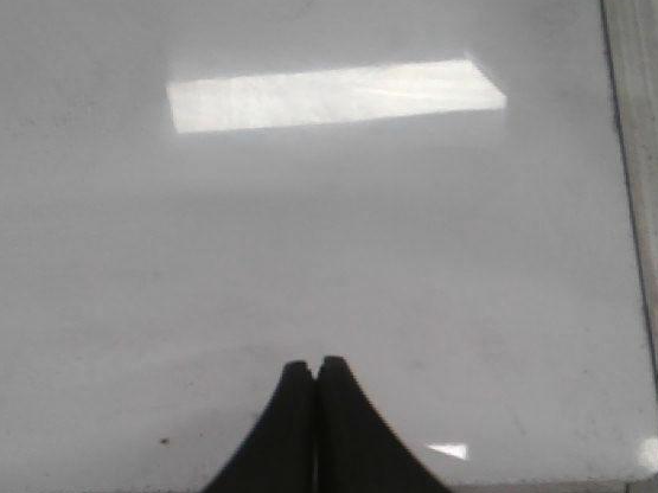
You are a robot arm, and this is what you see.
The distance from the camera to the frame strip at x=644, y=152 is 0.159 m.
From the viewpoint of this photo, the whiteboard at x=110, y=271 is 0.155 m away.
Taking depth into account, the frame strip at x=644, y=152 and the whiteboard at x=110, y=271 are 0.147 m apart.
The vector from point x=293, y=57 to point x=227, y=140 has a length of 0.031 m.
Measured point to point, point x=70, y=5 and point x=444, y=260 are 0.129 m apart.
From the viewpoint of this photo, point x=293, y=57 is 0.167 m away.
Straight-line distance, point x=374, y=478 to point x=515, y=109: 0.123 m.
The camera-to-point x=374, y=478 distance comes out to 0.074 m.
